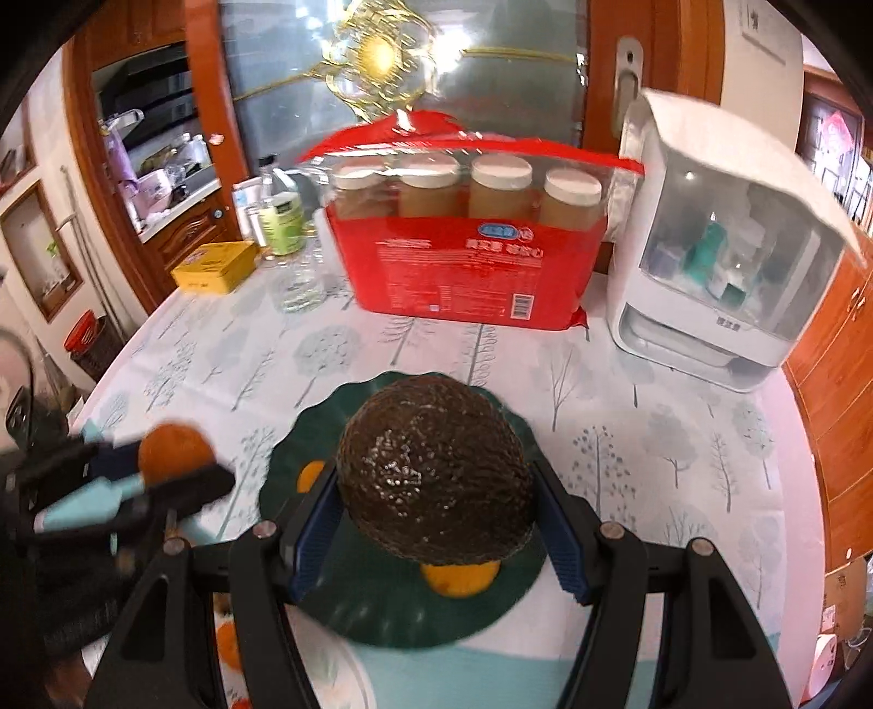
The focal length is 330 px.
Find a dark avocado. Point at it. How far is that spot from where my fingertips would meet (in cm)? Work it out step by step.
Where the fingertips would meet: at (440, 467), depth ≈ 12.9 cm
Dark avocado: at (435, 478), depth ≈ 8.8 cm
Ahead = object depth - fingertip depth = 8.8 - 12.9 = -4.1 cm
Right of the fingertips ≈ -0.2 cm
Down from the fingertips ≈ -0.8 cm
Total distance = √(ahead² + right² + down²) = √((-4.1)² + (-0.2)² + (-0.8)²) = 4.2 cm
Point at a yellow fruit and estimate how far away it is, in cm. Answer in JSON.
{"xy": [456, 582], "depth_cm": 18.1}
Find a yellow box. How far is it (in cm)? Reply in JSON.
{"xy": [216, 266], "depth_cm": 46.0}
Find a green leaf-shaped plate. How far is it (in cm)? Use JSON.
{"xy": [371, 596], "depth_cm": 20.7}
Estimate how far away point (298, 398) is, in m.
0.34
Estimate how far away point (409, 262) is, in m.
0.33
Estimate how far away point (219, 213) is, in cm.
121.9
